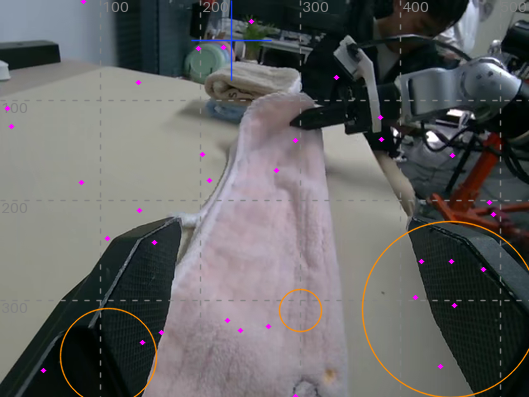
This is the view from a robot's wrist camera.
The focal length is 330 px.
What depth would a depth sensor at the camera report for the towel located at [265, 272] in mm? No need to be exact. 241 millimetres
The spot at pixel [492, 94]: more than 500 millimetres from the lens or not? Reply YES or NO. NO
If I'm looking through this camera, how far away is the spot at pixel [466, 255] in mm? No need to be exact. 72 millimetres
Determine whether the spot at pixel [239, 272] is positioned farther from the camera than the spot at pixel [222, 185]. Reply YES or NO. NO
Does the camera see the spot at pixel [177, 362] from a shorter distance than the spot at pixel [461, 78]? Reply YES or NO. YES
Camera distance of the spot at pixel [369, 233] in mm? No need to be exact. 327 millimetres
